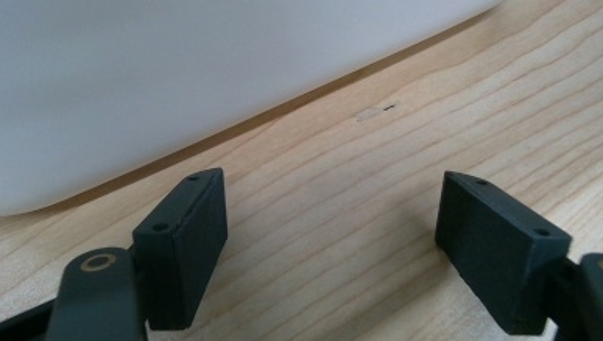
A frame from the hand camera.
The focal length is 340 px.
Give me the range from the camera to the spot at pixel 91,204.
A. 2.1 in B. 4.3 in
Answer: B.
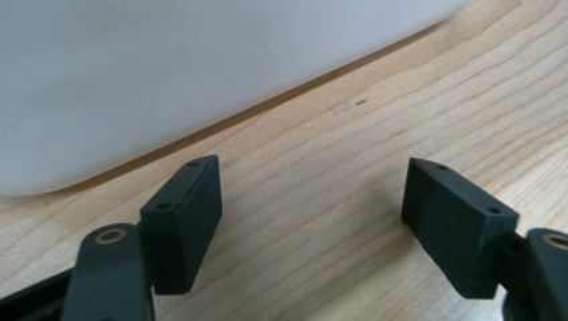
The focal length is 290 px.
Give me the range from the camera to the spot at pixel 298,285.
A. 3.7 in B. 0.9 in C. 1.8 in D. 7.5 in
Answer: A.
